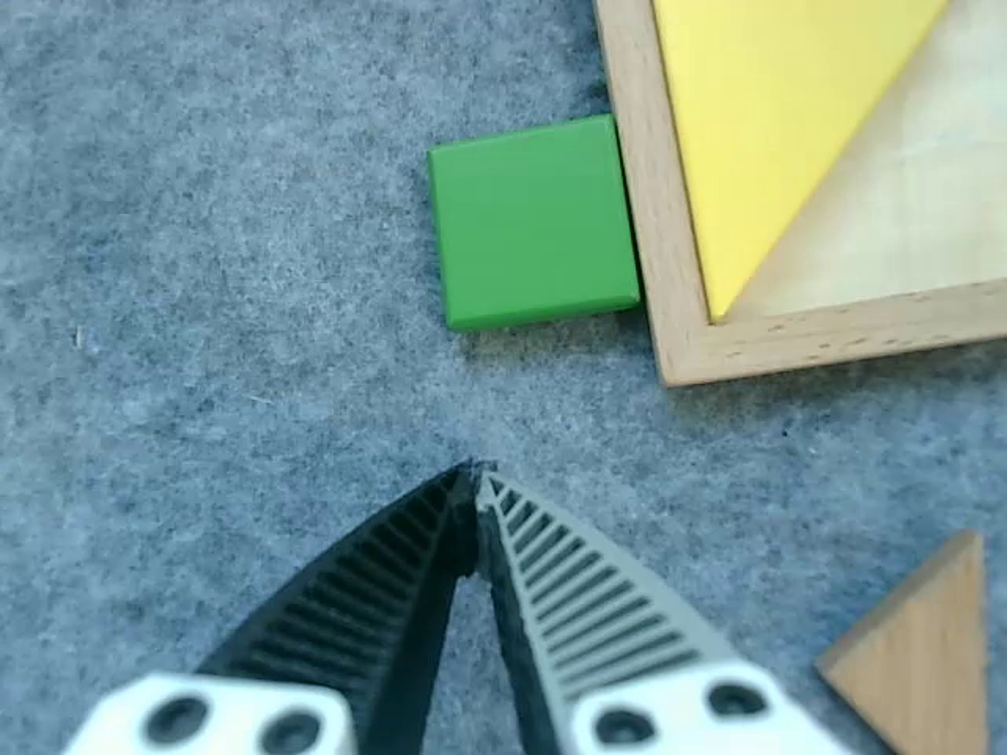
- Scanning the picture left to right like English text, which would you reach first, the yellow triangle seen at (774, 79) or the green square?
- the green square
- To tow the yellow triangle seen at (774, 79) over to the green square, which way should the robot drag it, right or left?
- left
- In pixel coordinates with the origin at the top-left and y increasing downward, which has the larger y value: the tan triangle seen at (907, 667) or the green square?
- the tan triangle
